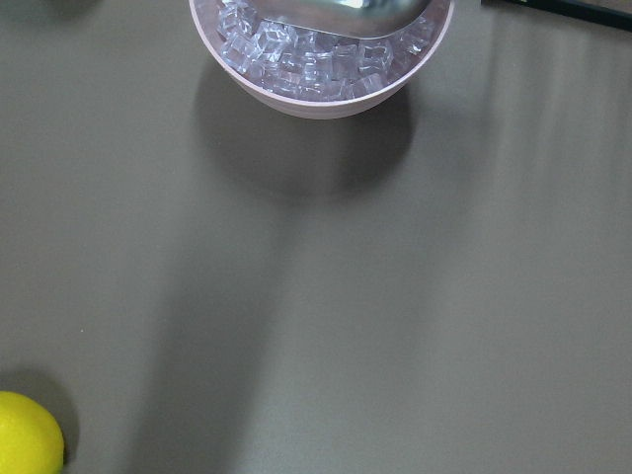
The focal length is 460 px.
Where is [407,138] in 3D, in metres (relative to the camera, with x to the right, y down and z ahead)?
(0.083, -0.089, 0.422)

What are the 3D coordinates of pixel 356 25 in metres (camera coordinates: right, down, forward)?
(0.030, -0.158, 0.343)

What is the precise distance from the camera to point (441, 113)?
16.75 inches

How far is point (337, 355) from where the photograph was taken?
391 mm

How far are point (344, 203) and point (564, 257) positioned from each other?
201 millimetres

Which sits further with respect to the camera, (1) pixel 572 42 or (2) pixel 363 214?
(1) pixel 572 42

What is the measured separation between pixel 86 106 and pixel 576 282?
47.3cm

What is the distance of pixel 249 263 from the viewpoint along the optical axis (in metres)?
0.404

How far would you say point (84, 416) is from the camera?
38.4 centimetres

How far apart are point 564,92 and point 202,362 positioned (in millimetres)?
412

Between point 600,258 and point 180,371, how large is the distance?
381 millimetres

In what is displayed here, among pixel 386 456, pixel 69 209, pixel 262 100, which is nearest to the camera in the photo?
pixel 262 100

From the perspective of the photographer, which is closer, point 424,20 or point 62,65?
point 424,20

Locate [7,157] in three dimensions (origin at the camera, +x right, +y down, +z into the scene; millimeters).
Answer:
(-285, -72, 419)

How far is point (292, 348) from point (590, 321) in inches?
10.19

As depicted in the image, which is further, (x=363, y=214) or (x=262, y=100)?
(x=363, y=214)

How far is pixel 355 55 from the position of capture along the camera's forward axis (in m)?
0.367

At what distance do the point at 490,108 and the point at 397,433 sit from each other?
0.303 meters

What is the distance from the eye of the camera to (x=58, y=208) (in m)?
0.411

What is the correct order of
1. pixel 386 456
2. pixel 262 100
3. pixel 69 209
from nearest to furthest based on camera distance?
1. pixel 262 100
2. pixel 386 456
3. pixel 69 209

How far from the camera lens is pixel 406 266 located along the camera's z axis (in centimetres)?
40.3

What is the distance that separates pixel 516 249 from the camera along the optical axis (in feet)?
1.330

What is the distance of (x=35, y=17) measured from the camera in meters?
0.441
